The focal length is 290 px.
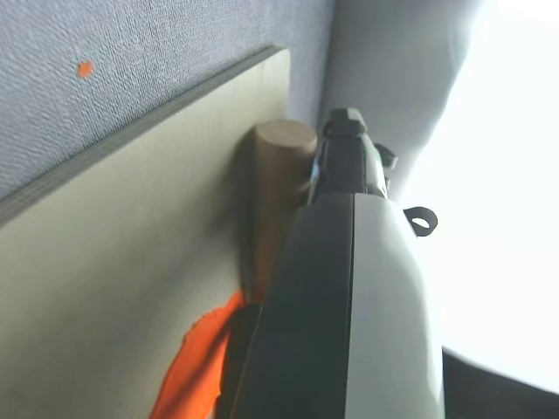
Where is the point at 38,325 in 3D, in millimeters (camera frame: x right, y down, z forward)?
(-54, 21, 58)

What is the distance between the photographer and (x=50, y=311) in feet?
0.196

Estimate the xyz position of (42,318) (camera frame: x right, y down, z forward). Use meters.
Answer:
(-0.053, 0.020, 0.058)

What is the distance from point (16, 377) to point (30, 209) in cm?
3.5

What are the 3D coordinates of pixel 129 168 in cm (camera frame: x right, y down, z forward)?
(-4.1, -1.3, 7.0)

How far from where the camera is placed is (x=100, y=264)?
70 millimetres

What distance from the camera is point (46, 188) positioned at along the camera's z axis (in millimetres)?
54

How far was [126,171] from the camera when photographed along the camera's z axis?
0.070 meters

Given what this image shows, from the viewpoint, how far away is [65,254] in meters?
0.060

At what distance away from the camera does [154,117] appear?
0.254 feet

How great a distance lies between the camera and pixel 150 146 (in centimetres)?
7.5

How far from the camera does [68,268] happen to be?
6.2 centimetres

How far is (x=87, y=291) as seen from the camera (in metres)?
0.068
